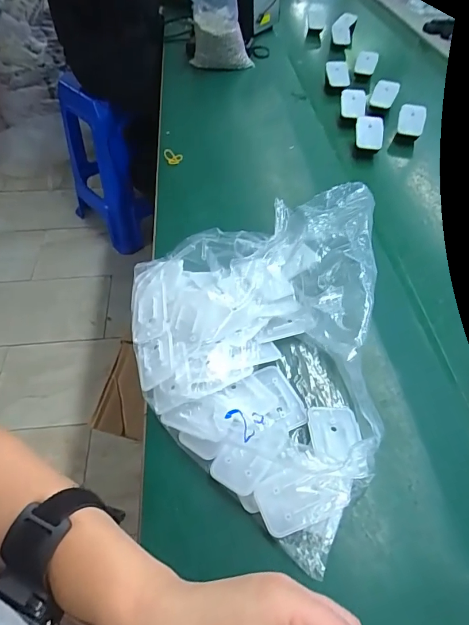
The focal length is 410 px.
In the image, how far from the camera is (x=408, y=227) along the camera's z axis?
0.552 m

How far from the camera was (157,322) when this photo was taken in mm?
435

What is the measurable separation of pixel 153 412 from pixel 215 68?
742 millimetres

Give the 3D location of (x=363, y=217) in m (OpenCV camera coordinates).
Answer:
(0.123, -0.090, 0.392)

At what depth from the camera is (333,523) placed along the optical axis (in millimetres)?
317

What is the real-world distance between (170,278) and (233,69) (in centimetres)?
59.8

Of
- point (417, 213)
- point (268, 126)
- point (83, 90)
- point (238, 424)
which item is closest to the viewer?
point (238, 424)

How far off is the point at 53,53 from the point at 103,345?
1.188 metres

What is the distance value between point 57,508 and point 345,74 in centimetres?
81.2

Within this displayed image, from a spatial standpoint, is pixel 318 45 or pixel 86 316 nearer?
pixel 318 45

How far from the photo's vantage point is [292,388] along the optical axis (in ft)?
1.320

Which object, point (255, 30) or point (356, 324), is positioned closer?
point (356, 324)

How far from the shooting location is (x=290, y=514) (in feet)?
1.049

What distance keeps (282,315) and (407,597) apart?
25.8cm

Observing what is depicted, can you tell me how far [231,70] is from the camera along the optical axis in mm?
842

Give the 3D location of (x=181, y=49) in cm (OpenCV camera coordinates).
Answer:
(-11.5, -56.6, 88.8)

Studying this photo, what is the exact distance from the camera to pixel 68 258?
1501 mm

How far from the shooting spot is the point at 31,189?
174.7cm

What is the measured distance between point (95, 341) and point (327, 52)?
971 mm

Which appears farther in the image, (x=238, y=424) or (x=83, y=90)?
(x=83, y=90)

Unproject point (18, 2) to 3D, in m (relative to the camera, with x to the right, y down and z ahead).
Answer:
(-0.713, -1.024, 1.359)

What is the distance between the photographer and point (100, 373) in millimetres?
1198

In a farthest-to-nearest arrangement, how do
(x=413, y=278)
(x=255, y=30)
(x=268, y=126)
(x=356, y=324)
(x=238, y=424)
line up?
(x=255, y=30) > (x=268, y=126) > (x=413, y=278) > (x=238, y=424) > (x=356, y=324)
